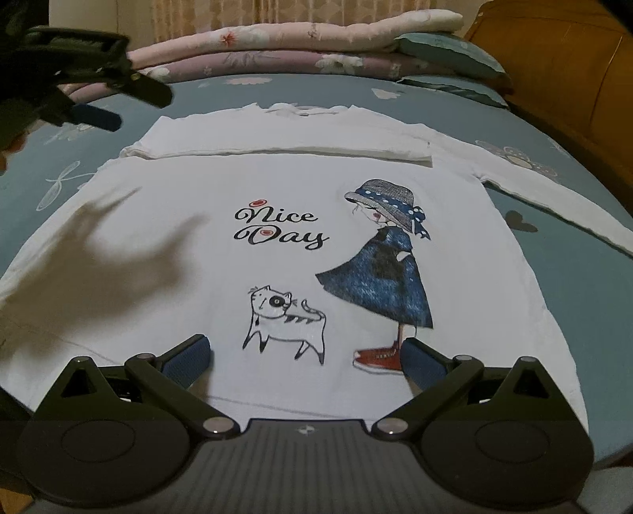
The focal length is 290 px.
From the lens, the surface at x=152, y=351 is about 0.142 m away.
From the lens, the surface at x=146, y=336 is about 0.148 m away.
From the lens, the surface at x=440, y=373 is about 0.094 m away.
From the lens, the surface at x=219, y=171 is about 0.280 m away.
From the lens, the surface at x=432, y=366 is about 0.100 m away.
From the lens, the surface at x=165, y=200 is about 0.244 m away.
